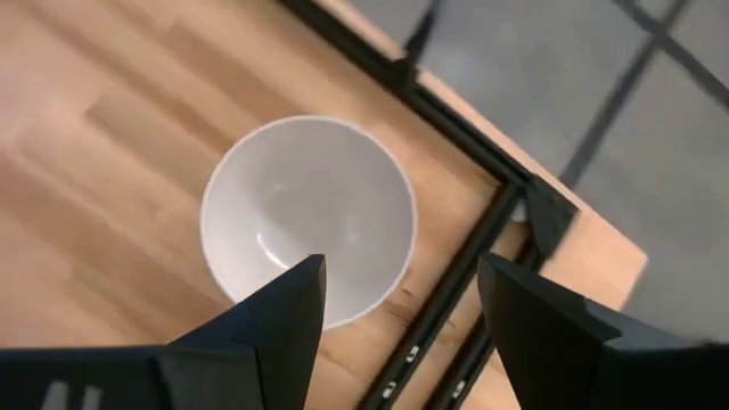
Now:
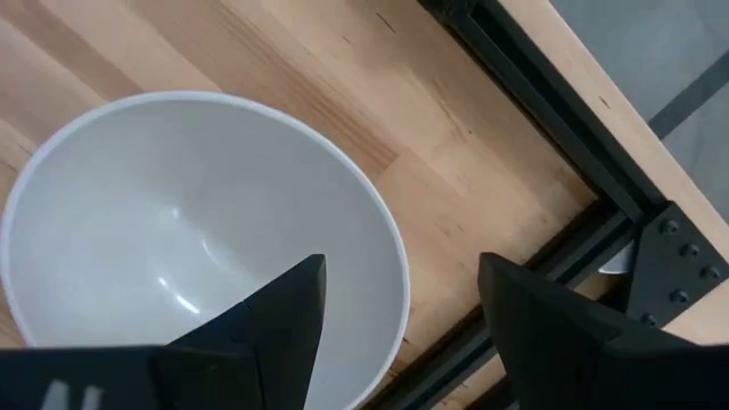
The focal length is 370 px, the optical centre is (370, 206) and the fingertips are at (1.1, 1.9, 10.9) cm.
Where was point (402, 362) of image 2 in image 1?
[409, 311]
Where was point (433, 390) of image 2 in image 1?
[430, 328]
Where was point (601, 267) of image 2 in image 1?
[511, 217]
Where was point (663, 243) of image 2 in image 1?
[539, 197]
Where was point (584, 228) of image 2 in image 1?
[497, 199]
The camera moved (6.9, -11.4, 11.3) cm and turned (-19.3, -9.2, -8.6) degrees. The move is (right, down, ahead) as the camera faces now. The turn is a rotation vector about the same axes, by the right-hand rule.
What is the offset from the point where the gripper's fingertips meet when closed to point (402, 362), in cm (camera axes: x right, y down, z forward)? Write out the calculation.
Same point in image 1: (409, 311)
Lens distortion: small
Without the rotation = (409, 311) rotated by (19.3, 9.2, 8.6) degrees = (461, 194)
Disparity in y = 194 - 362 = -168 px
Pixels from centre = 194 - 206 = -12 px
Depth = (focal length * move down - pixels from centre * move ahead) / disparity = (370 * (-11.4) - (-12) * 11.3) / (-168) = (-4218 - (-135.6)) / (-168) = -4082.4 / (-168) = 24.3 cm
Right of the camera = (x - centre x) * depth / focal length = (402 - 370) * 24.3 / 370 = 2.1 cm
Down from the camera = (y - centre y) * depth / focal length = (362 - 206) * 24.3 / 370 = 10.2 cm
From the fingertips = (right, down, depth) - fingertips = (2.1, 10.2, 24.3) - (1.1, 1.9, 10.9) = (1.0, 8.3, 13.4) cm
Between the fingers? no
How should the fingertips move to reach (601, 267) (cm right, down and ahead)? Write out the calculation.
Same point in image 1: (511, 217)
Lens distortion: small
Without the rotation = (511, 217) rotated by (19.3, 9.2, 8.6) degrees = (598, 114)
Disparity in y = 114 - 267 = -153 px
Pixels from centre = 114 - 206 = -92 px
Depth = (focal length * move down - pixels from centre * move ahead) / disparity = (370 * (-11.4) - (-92) * 11.3) / (-153) = (-4218 - (-1039.6)) / (-153) = -3178.4 / (-153) = 20.8 cm
Right of the camera ≈ 13.2 cm
Down from the camera ≈ 3.5 cm
From the fingertips = (right, down, depth) - fingertips = (13.2, 3.5, 20.8) - (1.1, 1.9, 10.9) = (12.1, 1.6, 9.9) cm
Between the fingers? no
